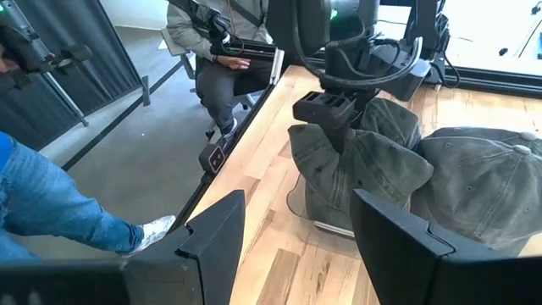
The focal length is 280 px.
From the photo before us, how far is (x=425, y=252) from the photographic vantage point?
6.1 cm

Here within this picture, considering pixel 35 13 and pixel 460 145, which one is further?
pixel 35 13

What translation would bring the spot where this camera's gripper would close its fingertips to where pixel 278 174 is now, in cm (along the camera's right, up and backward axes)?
(-0.6, -2.9, -45.7)

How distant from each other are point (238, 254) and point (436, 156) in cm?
35.6

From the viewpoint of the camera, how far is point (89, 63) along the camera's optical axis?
2002 millimetres

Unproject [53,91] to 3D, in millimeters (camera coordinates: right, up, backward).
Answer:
(-1573, 424, -1909)

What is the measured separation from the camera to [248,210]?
20.28 inches

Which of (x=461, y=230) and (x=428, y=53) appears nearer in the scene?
(x=461, y=230)

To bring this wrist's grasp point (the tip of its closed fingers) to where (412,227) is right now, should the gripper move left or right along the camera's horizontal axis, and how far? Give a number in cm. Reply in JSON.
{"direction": "right", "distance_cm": 2.6}

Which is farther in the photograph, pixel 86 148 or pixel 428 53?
pixel 86 148

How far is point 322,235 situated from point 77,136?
2296 mm

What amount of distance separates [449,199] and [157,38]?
3528 mm

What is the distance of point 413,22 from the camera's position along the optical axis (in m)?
0.590

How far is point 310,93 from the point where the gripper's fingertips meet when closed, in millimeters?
212

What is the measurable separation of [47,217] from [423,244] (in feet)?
3.396

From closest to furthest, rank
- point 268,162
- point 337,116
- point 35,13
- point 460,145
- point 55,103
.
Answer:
1. point 337,116
2. point 460,145
3. point 268,162
4. point 35,13
5. point 55,103

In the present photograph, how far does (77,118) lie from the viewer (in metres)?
2.125

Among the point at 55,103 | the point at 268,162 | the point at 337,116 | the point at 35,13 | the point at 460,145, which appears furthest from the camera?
the point at 55,103

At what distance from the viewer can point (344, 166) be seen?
14.18 inches

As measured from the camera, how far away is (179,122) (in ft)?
6.803

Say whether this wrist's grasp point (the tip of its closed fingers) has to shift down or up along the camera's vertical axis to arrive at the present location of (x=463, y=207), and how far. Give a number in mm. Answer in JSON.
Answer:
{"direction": "down", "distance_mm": 52}

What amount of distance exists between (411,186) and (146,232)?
1325 millimetres

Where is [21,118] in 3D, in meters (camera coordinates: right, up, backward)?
(-1.718, 0.227, -1.821)

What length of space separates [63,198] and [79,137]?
1540 millimetres

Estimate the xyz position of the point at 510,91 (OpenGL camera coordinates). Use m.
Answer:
(0.573, 0.148, -0.659)

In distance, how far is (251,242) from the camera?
472mm

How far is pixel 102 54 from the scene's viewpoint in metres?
2.038
